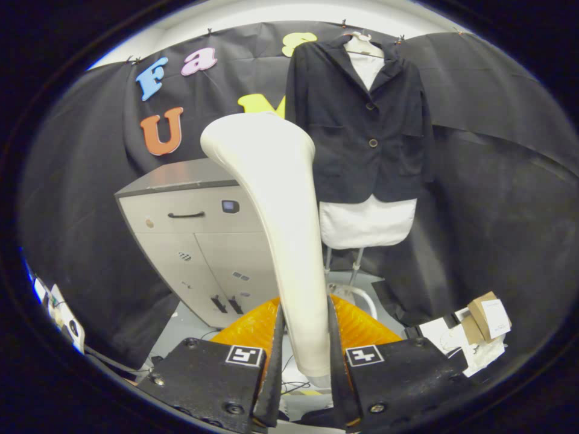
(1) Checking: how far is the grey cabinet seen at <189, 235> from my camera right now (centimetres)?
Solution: 50.0 cm
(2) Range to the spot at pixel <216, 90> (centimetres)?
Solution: 72.7 cm
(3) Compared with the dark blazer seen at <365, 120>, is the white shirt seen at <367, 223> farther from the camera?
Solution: yes
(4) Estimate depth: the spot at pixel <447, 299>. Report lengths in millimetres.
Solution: 704 mm
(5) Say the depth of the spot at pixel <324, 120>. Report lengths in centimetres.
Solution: 44.1 cm
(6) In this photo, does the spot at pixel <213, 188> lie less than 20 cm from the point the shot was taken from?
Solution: no
